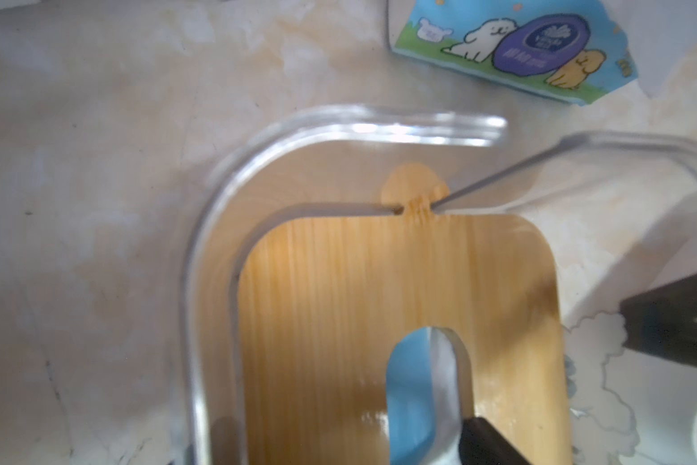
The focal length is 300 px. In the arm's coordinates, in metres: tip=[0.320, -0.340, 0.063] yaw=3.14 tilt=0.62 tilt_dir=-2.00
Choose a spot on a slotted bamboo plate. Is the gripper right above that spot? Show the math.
Slotted bamboo plate: at (330, 302)
Spot straight below the gripper: (346, 436)
Offset right in the picture ≈ -0.008 m
Offset up in the picture ≈ 0.040 m
Picture right, in the arm's axes = (cos(yaw), sin(yaw)) = (cos(3.14), sin(3.14)) = (-1.000, 0.002)
Picture up, in the arm's axes = (-sin(yaw), cos(yaw)) = (-0.002, -1.000)
Move = offset right × picture right + offset up × picture up = -0.008 × (-1.000, 0.002) + 0.040 × (-0.002, -1.000) = (0.008, -0.040) m
Goal = tip + move = (0.320, -0.340) + (0.008, -0.040) = (0.328, -0.380) m
Length of the move = √(0.008² + (-0.040)²) = 0.041 m
Lined up (within 0.02 m)? 0.041 ≥ 0.02, so no
